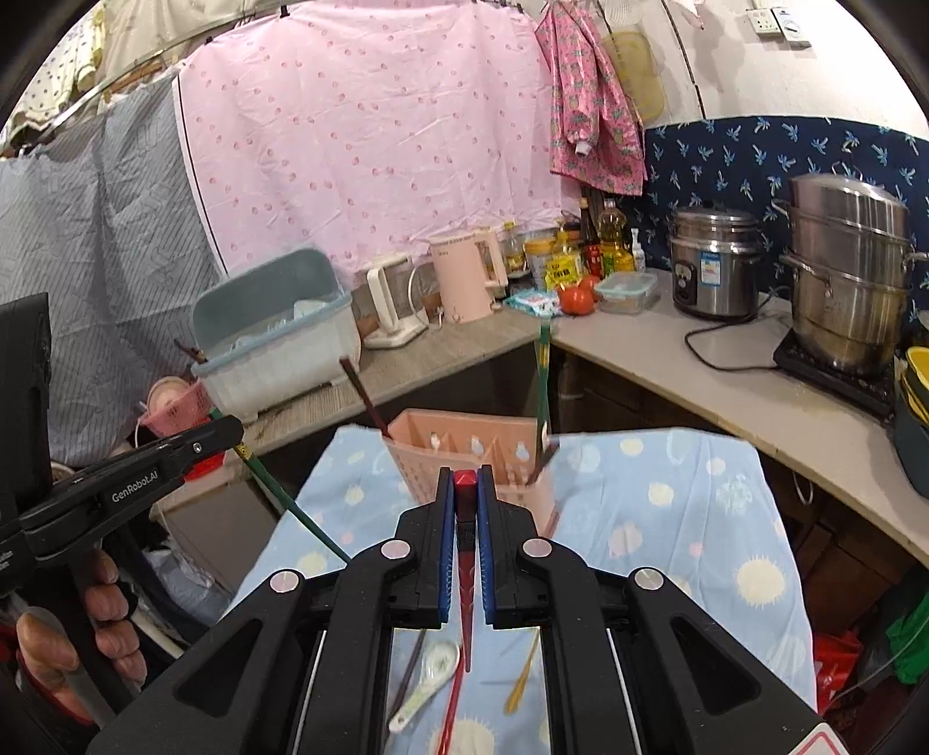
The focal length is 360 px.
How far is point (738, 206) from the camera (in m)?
0.69
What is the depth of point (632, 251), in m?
0.96
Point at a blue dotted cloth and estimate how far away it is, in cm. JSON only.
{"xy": [675, 502], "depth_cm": 37.2}
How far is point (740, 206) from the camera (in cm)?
68.5
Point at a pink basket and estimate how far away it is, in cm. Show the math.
Location: (465, 444)
Opposite edges: (384, 440), (550, 479)
Span in the image = sqrt((550 - 384)**2 + (479 - 440)**2) = 171 px
Physical span ~ 19.1 cm
Distance = focal length * physical span / span in the image = 360 * 19.1 / 171 = 40.2 cm
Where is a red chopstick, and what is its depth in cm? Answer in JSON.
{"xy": [459, 672], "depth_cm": 27.4}
